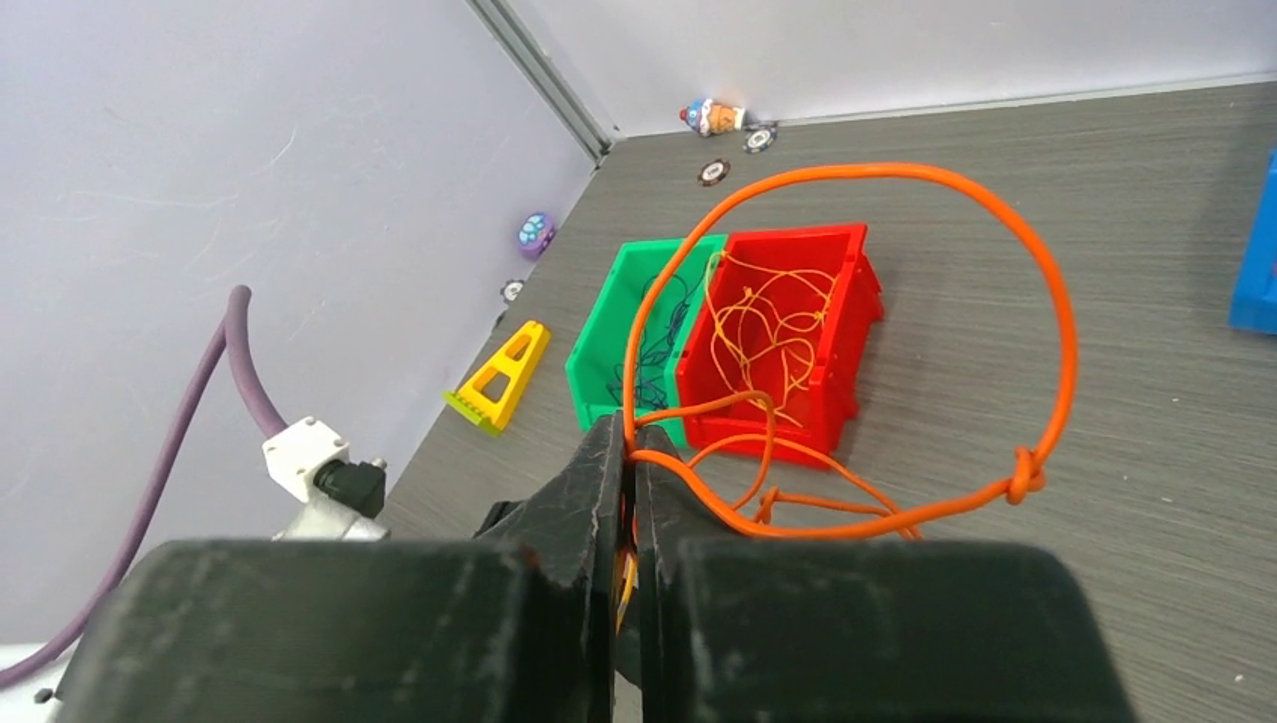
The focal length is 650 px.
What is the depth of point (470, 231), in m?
0.86
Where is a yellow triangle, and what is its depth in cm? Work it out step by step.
Position in the image: (508, 369)
Opposite edges: (467, 418), (544, 350)
Apparent size = √((544 - 467)² + (418 - 350)²) = 103 px
Real size ≈ 11.3 cm
Distance from the camera = focal length · real size / apparent size = 650 · 11.3 / 103 = 71.3 cm
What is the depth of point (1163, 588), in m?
0.34
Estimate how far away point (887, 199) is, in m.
0.59
